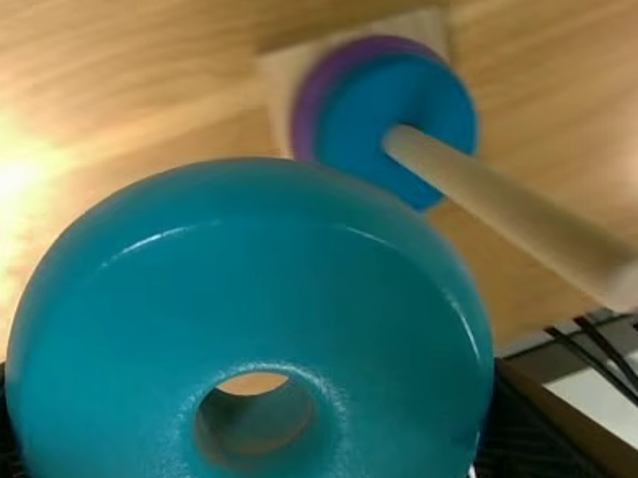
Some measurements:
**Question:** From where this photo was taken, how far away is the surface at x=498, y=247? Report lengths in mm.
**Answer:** 355 mm from the camera.

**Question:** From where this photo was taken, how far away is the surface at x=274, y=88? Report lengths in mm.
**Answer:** 283 mm from the camera.

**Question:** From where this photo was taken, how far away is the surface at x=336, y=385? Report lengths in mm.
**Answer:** 77 mm from the camera.

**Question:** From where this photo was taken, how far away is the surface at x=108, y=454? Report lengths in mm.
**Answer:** 75 mm from the camera.

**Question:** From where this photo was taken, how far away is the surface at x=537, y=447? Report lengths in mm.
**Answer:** 73 mm from the camera.

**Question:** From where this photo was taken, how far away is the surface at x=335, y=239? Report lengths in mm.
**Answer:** 71 mm from the camera.

